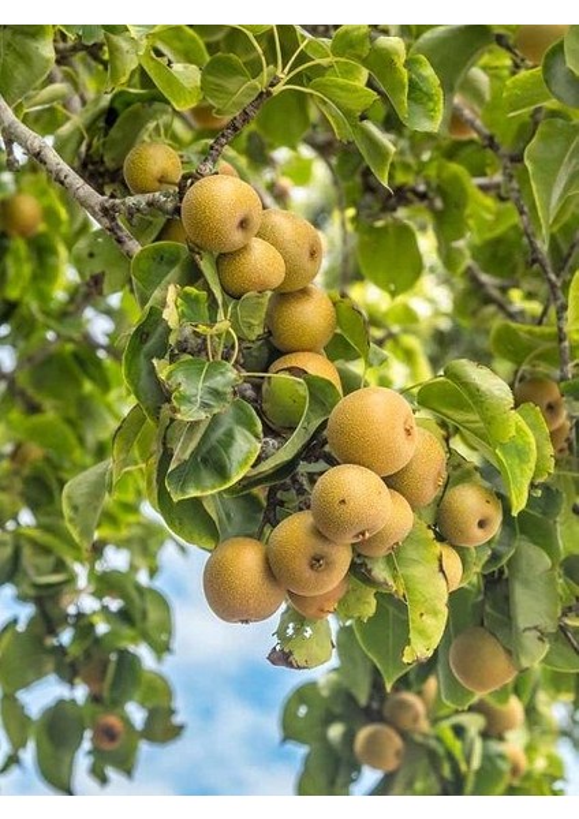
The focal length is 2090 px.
<question>Find the distance between the ripe brown pear at column 373, row 430 and the camera.</question>
<answer>1.38 m.</answer>
<question>How far off is the cluster of pear at column 548, row 408 from whoever took this picture?</question>
<answer>1.73 m.</answer>
<question>Relative to the camera, is the surface at column 175, row 367 farther off than the surface at column 504, row 591? Write 1 for yes and 0 for no.</question>
<answer>0</answer>
<question>Is the green leaf at column 422, row 591 or is the surface at column 297, row 115 the farther one from the camera?</question>
<answer>The surface at column 297, row 115.</answer>
<question>how far away is the surface at column 306, row 314 from the camera in this shot</question>
<answer>1.47 m.</answer>
<question>From the ripe brown pear at column 373, row 430, how far is the green leaf at column 422, row 591?</question>
<answer>0.13 m.</answer>
